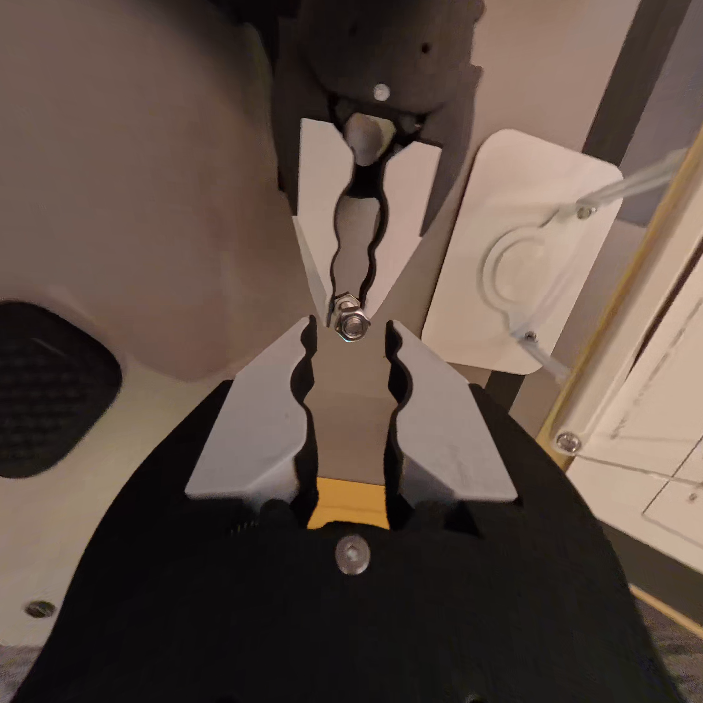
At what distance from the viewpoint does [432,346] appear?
0.33 metres

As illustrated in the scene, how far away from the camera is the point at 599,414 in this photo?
162mm

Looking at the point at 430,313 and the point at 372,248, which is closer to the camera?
the point at 372,248

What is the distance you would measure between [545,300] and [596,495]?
0.22m

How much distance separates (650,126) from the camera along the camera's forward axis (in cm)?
28.6

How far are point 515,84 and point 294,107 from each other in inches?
9.74

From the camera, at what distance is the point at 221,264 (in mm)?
277

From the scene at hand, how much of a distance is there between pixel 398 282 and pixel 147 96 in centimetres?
25.4

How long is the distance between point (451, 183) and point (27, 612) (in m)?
0.69

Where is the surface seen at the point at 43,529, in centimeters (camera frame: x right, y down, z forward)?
(-36.5, 21.1, 34.9)

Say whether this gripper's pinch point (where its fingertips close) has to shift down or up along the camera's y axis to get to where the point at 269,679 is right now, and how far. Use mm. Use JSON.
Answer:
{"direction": "down", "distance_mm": 56}

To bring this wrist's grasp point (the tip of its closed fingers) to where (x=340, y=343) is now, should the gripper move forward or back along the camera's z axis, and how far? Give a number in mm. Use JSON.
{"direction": "forward", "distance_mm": 168}

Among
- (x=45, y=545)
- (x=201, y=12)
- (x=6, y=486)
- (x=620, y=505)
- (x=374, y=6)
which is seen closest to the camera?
(x=374, y=6)

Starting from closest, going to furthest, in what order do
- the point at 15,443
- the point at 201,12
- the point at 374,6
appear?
the point at 374,6 < the point at 201,12 < the point at 15,443

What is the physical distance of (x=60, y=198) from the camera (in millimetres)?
243

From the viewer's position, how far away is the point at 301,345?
0.364 ft

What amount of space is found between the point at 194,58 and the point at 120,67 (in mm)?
55

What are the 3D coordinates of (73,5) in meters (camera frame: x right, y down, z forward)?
(-0.195, -0.242, 0.207)

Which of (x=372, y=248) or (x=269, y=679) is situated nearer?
(x=269, y=679)

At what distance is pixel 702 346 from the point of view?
0.15 metres

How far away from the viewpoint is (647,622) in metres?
2.10

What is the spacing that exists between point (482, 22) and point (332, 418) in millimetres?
388

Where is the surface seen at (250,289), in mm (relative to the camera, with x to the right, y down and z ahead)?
(-99, -61, 289)

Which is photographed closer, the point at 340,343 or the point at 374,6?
the point at 374,6

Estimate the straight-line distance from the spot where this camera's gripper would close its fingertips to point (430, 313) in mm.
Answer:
188

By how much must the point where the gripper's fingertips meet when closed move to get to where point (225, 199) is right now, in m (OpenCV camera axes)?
(-0.111, -0.120, 0.107)

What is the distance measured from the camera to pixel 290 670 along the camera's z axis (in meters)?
0.04
